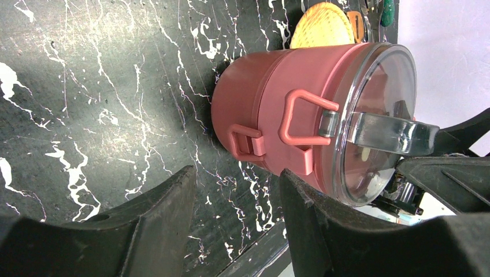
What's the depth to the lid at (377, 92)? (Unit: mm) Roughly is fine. 190 millimetres.
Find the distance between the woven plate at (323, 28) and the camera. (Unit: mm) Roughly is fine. 402 millimetres.
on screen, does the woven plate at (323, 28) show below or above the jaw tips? Above.
